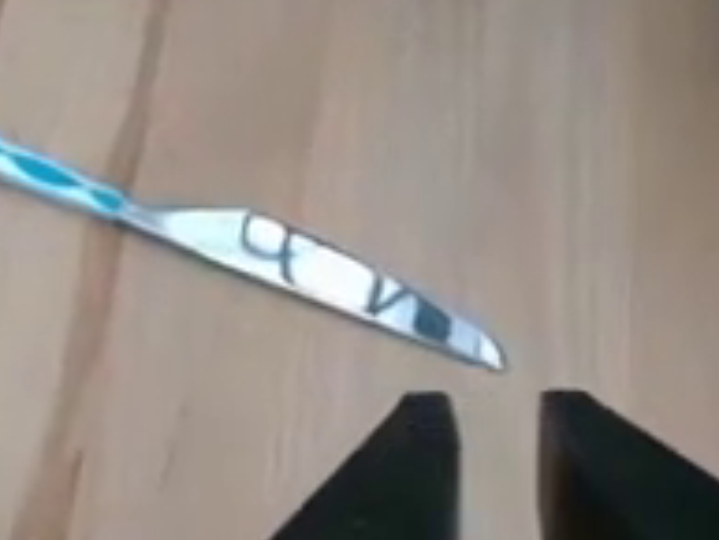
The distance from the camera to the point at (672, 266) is 338 mm.
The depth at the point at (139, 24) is 351 mm.
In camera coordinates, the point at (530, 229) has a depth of 338 mm.
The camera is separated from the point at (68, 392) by 313 mm.
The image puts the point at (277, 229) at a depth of 331 mm.
